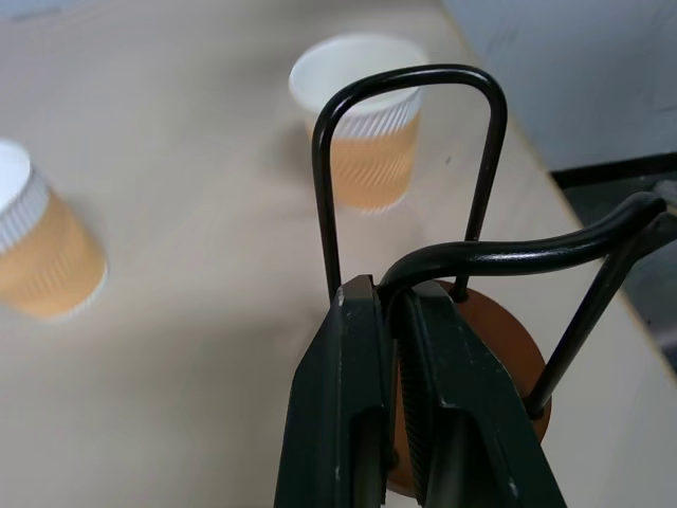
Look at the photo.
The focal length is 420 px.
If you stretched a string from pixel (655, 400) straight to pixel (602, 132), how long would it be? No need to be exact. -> That's roughly 91cm.
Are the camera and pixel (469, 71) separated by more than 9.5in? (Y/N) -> N
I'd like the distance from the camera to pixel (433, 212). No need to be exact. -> I'd estimate 26cm.
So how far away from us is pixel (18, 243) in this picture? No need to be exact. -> 21cm, roughly.
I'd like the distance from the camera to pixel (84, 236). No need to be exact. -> Approximately 25cm.
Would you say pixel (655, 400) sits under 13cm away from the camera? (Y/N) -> N
